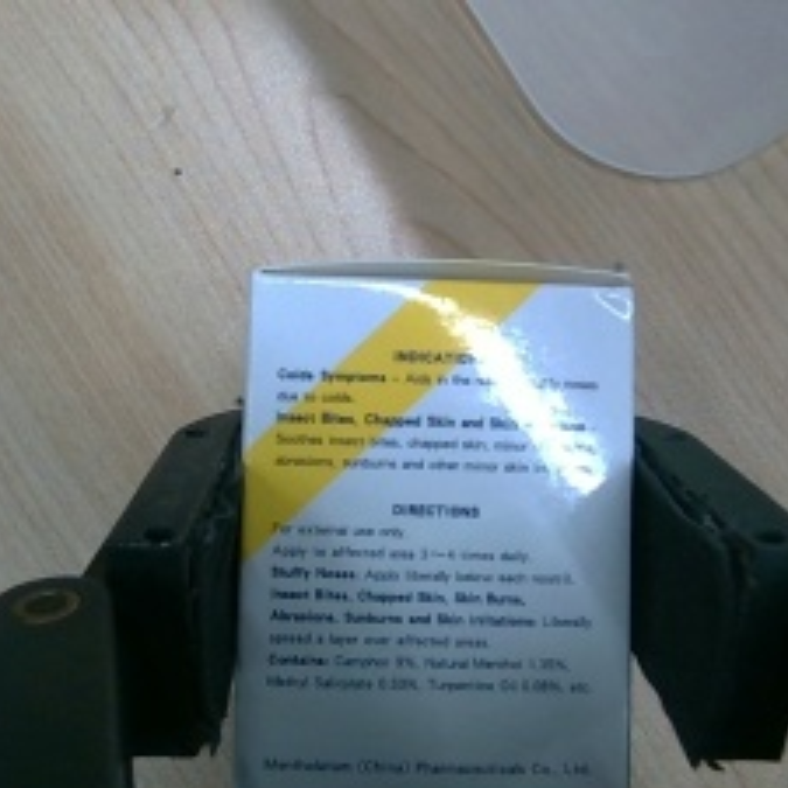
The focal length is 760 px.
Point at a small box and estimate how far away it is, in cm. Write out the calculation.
Pixel: (439, 411)
Edges: (245, 535), (626, 539)
Size in the image = sqrt((626 - 245)^2 + (539 - 535)^2) = 381 px
Actual size ≈ 4.3 cm
Distance from the camera = focal length * actual size / size in the image = 760 * 4.3 / 381 = 8.6 cm
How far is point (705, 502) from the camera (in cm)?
7.6
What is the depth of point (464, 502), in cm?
8.6
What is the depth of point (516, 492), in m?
0.09
